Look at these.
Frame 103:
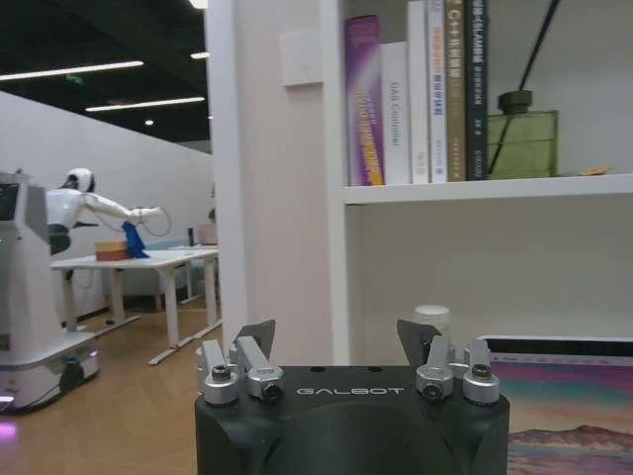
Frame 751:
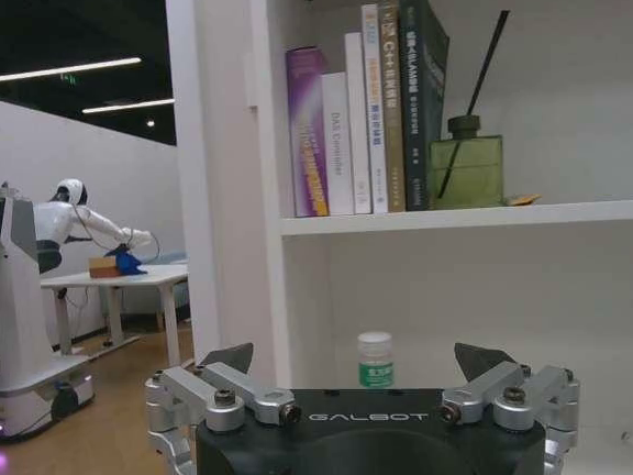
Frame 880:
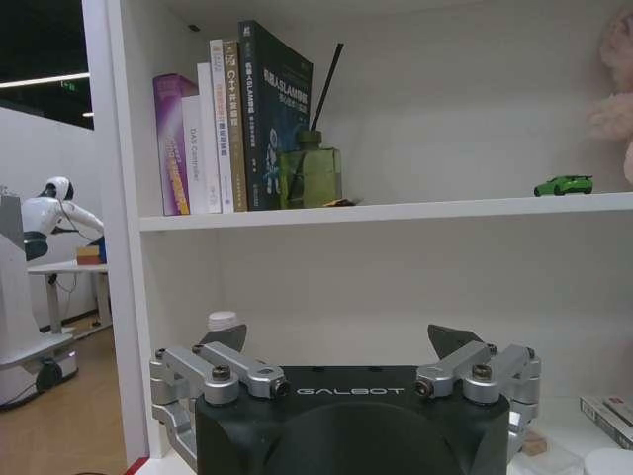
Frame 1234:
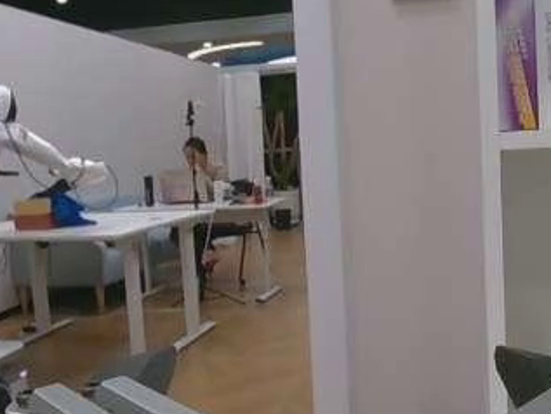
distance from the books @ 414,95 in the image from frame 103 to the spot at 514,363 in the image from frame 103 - 30.5 centimetres
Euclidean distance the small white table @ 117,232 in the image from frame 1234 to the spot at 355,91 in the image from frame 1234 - 242.0 centimetres
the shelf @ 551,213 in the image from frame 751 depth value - 42.1 centimetres
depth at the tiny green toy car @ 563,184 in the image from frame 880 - 46.4 centimetres
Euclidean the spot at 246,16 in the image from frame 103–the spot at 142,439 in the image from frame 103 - 190.4 centimetres
